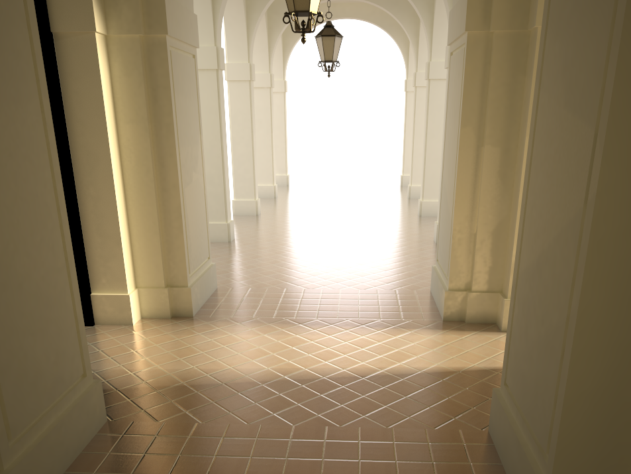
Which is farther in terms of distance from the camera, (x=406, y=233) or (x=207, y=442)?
(x=406, y=233)

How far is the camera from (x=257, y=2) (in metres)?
16.1

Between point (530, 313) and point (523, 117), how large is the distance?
378cm

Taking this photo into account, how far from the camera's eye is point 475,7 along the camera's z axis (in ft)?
23.6

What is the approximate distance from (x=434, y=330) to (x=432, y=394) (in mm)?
1909

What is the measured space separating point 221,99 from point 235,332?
6.81 metres

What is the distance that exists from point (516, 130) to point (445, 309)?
2.42m

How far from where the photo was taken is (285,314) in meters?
8.23

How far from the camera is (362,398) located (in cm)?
561

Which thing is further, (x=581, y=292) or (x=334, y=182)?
(x=334, y=182)

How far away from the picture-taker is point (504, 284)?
765cm

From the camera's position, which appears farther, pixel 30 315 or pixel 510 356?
pixel 510 356

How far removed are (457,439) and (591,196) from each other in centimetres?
257

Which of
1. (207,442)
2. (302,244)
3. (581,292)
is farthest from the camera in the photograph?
(302,244)

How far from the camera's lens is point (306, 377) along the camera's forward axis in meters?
6.12

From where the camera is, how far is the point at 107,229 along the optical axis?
764cm

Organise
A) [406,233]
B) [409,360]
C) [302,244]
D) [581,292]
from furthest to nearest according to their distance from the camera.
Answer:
[406,233]
[302,244]
[409,360]
[581,292]

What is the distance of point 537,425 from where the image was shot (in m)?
3.80

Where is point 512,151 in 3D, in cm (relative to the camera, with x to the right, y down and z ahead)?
(243, -103, 739)

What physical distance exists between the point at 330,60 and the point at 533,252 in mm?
7380

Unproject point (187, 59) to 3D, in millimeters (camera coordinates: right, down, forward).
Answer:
(-1737, -2374, 8440)

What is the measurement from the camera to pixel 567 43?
12.3 ft

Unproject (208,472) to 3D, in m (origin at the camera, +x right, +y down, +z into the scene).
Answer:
(-0.85, 1.85, 4.37)
